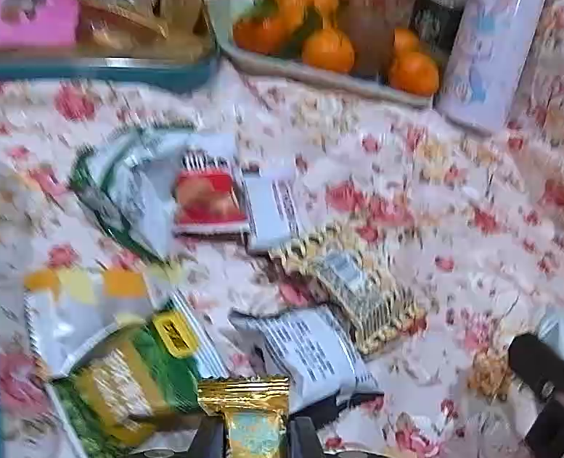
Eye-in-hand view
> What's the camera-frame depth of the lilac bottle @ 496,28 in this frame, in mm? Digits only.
397
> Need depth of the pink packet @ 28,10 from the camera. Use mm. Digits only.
309
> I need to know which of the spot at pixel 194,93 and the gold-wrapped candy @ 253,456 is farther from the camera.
spot at pixel 194,93
